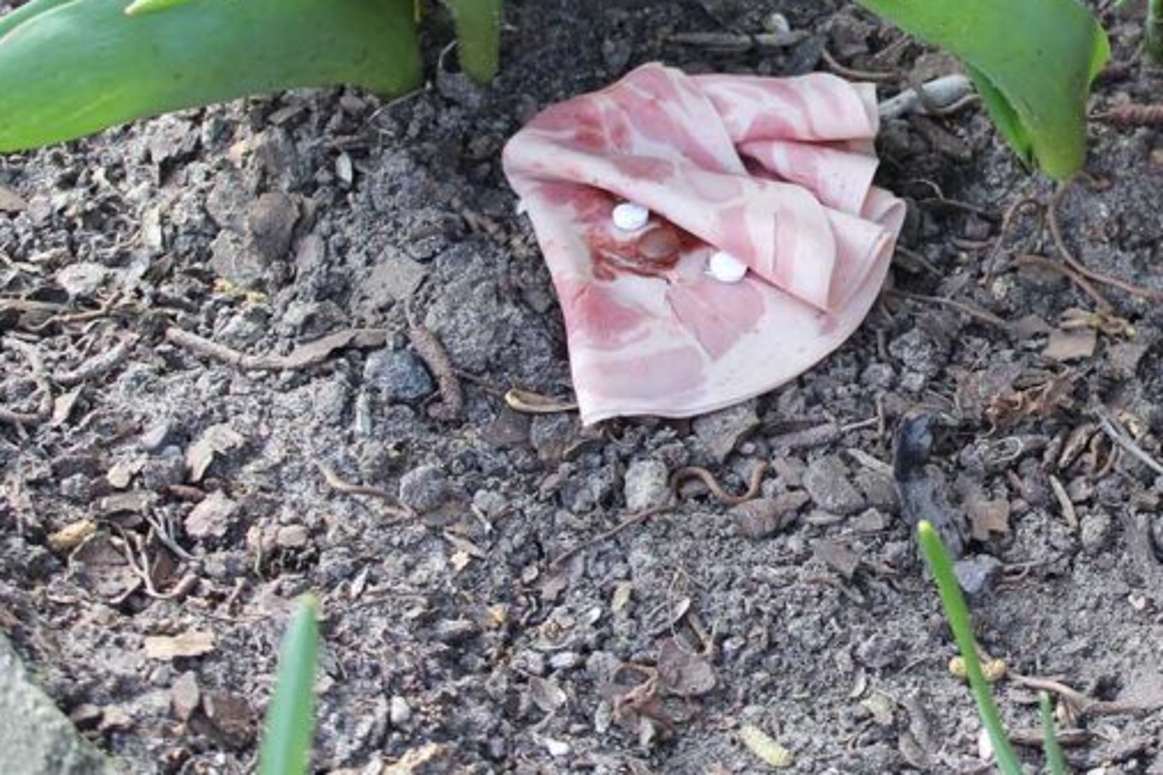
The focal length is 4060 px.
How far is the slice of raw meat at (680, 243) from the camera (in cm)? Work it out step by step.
Endpoints: (520, 208), (905, 208)
Real size ~ 9.1 cm
Size in pixels = 905 - 520 = 385 px
Depth = focal length * real size / size in pixels = 4060 * 9.1 / 385 = 96.0 cm
